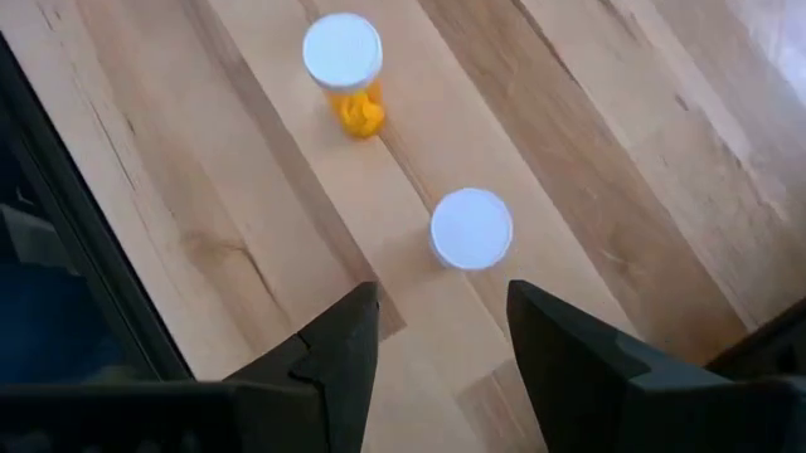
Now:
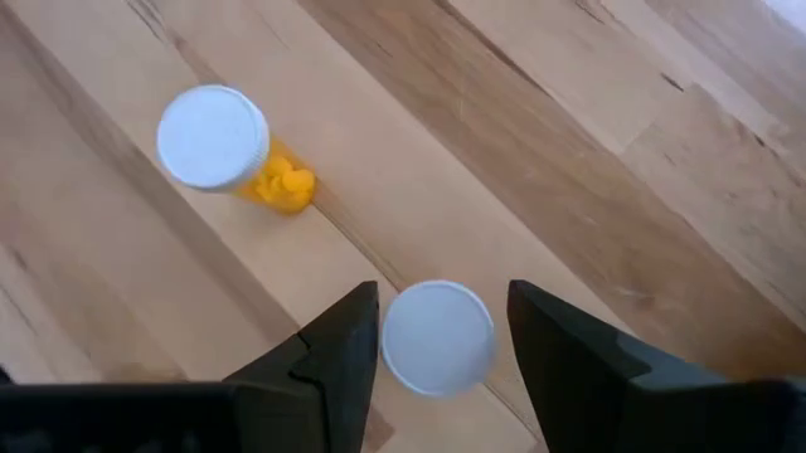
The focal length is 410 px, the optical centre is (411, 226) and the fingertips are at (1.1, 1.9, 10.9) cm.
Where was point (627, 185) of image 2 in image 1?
[629, 175]
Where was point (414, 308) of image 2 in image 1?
[456, 207]
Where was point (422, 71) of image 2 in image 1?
[486, 48]
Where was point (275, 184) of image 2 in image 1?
[354, 110]
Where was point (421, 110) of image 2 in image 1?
[478, 78]
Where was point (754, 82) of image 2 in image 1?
[745, 117]
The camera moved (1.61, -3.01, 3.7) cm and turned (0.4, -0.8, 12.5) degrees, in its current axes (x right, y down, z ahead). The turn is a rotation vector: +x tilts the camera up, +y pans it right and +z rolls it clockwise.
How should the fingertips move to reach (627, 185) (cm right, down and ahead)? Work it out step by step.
Same point in image 1: (629, 175)
Lens distortion: small
With the camera's turn undone = (629, 175) rotated by (-0.4, 0.8, -12.5) degrees = (620, 131)
Disparity in y = 131 - 185 = -54 px
Pixels from centre = 131 - 226 = -95 px
Depth = (focal length · move down - pixels from centre · move ahead) / disparity = (410 · (-3.01) - (-95) · 3.7) / (-54) = (-1234.1 - (-351.5)) / (-54) = -882.6 / (-54) = 16.3 cm
Right of the camera = (x - centre x) · depth / focal length = (627 - 411) · 16.3 / 410 = 8.6 cm
Down from the camera = (y - centre y) · depth / focal length = (185 - 226) · 16.3 / 410 = -1.6 cm
From the fingertips = (right, down, depth) - fingertips = (8.6, -1.6, 16.3) - (1.1, 1.9, 10.9) = (7.5, -3.5, 5.4) cm
Is that point where the fingertips would close? no
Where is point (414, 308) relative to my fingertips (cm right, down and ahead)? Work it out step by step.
Same point in image 1: (456, 207)
Lens distortion: small
With the camera's turn undone = (456, 207) rotated by (-0.4, 0.8, -12.5) degrees = (457, 200)
Disparity in y = 200 - 308 = -108 px
Pixels from centre = 200 - 226 = -26 px
Depth = (focal length · move down - pixels from centre · move ahead) / disparity = (410 · (-3.01) - (-26) · 3.7) / (-108) = (-1234.1 - (-96.2)) / (-108) = -1137.9 / (-108) = 10.5 cm
Right of the camera = (x - centre x) · depth / focal length = (414 - 411) · 10.5 / 410 = 0.1 cm
Down from the camera = (y - centre y) · depth / focal length = (308 - 226) · 10.5 / 410 = 2.1 cm
From the fingertips = (right, down, depth) - fingertips = (0.1, 2.1, 10.5) - (1.1, 1.9, 10.9) = (-1.0, 0.2, -0.4) cm
Is that point where the fingertips would close? yes
